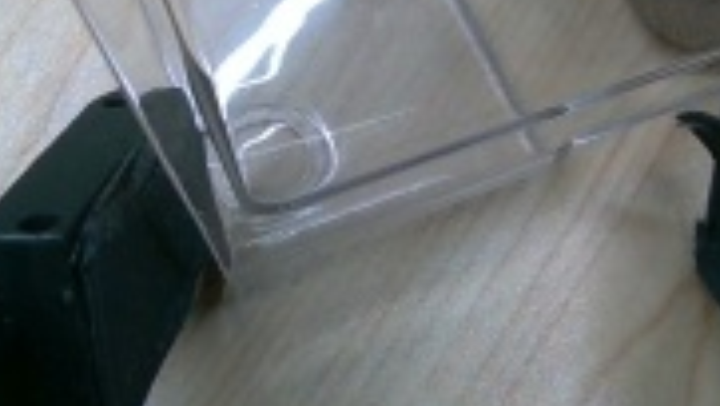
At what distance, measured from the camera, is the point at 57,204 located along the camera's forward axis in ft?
0.24

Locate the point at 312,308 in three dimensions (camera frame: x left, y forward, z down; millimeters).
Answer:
(6, 104, 12)

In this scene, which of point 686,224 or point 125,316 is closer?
point 125,316

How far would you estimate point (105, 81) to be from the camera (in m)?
0.11

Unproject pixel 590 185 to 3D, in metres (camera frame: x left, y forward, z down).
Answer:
(-0.030, 0.110, -0.002)

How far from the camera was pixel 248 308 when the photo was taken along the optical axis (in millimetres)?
105

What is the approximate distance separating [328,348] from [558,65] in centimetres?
4.9

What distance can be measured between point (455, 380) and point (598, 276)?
0.071 ft

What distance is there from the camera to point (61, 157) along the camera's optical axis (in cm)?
8.2

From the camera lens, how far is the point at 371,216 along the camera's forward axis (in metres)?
0.11

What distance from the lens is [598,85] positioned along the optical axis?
0.12 metres

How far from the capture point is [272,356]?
0.336 ft

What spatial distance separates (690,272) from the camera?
0.10 meters

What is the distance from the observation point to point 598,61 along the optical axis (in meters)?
0.12

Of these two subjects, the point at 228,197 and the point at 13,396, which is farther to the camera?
the point at 228,197

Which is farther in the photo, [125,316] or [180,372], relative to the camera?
[180,372]

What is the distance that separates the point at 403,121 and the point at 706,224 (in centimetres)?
4.0

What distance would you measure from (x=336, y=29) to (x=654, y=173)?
4.7 centimetres

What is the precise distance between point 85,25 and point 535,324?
69 millimetres

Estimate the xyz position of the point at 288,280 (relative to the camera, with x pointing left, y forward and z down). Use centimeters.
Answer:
(0.9, 10.6, 0.9)

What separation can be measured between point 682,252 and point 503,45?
0.04 metres
